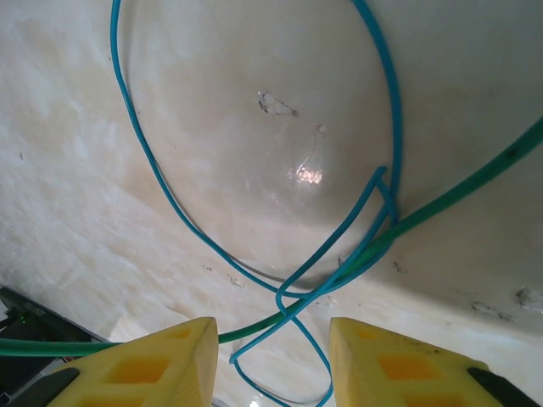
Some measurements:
What's the distance from my viewpoint to the spot at (505, 176), in centimetres? Answer in a sentence. -> The distance between the camera and the spot at (505, 176) comes out to 7.0 cm.
As seen in the photo, which lies farther from the camera: the spot at (159, 97) or the spot at (185, 301)? Answer in a sentence. -> Checking the spot at (159, 97) against the spot at (185, 301), the farther from the camera turns out to be the spot at (185, 301).
Let me know the depth of the spot at (196, 291). Measure in centimetres. Answer in a sentence. -> The spot at (196, 291) lies at roughly 16.4 cm from the camera.
Tell me the distance between the spot at (286, 30) and the spot at (486, 103). Measure in centimetres. Answer in a sentence. -> As the crow flies, the spot at (286, 30) to the spot at (486, 103) is 4.6 cm.
camera to the spot at (286, 30) distance pls
Measure in centimetres. Answer in a sentence. -> The distance from the camera to the spot at (286, 30) is 7.8 cm.
What's the camera-distance offset of the spot at (361, 184) beyond the spot at (486, 103), in centimetres? Answer in a sentence. -> The spot at (361, 184) is farther from the camera than the spot at (486, 103) by 2.3 cm.
For the log: distance between the spot at (505, 176) and the spot at (185, 301), in centimetres? Answer in a sentence. -> The distance separating the spot at (505, 176) and the spot at (185, 301) is roughly 15.3 cm.
